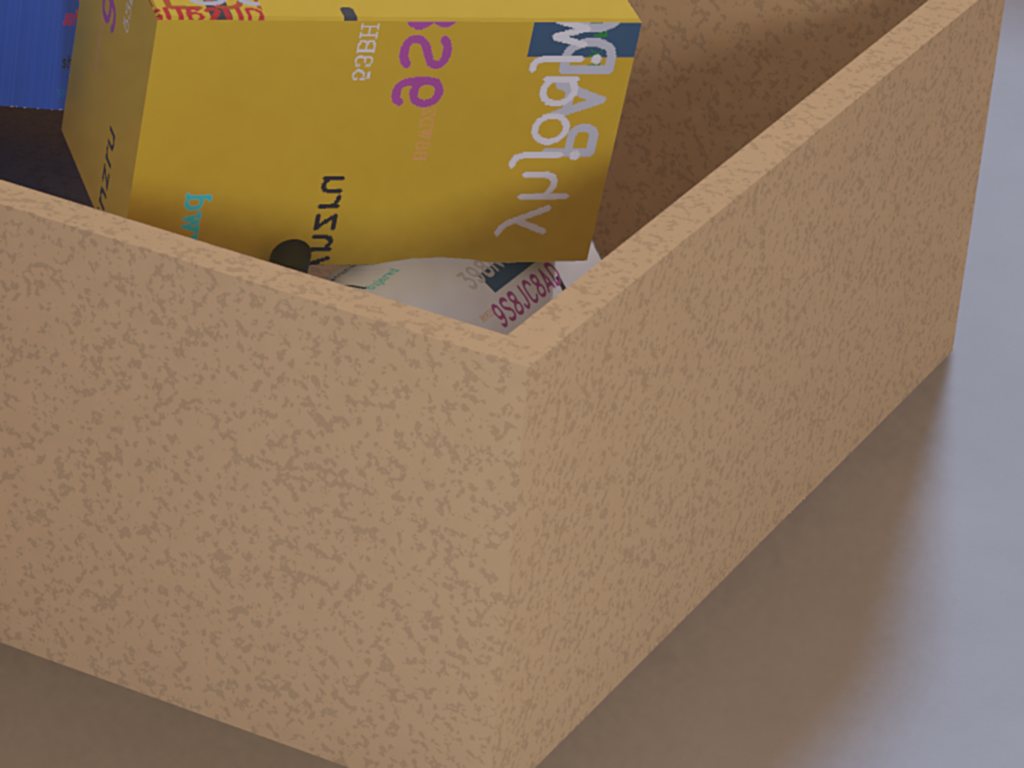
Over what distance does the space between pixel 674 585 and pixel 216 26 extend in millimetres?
184

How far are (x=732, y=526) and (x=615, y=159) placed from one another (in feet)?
0.619

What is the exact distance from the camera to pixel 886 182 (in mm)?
1079

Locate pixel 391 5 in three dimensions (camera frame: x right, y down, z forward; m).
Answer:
(-0.031, -0.096, 1.007)

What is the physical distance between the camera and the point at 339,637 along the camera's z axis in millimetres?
940

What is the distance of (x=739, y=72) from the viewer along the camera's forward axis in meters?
1.166

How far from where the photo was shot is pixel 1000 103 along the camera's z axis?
53.28 inches

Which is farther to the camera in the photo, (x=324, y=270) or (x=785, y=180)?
(x=324, y=270)

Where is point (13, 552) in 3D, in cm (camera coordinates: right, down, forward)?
(-12.3, 4.2, 97.8)

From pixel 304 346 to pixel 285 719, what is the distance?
10.1 centimetres

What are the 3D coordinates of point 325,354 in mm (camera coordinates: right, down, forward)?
(-43, -7, 910)

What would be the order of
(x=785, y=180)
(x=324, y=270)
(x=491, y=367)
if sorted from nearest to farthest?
(x=491, y=367) < (x=785, y=180) < (x=324, y=270)

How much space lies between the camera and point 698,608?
40.73 inches

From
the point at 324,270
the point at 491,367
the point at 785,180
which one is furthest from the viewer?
the point at 324,270

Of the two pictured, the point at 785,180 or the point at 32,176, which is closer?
the point at 785,180

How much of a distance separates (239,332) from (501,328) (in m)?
0.139

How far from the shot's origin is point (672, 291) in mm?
954

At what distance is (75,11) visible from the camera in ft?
3.530

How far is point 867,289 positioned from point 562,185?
98 millimetres

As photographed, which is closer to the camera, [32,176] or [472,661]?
[472,661]

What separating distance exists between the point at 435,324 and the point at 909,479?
0.247 meters

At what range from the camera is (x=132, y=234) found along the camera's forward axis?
92.9 cm

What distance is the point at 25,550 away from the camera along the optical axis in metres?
0.976
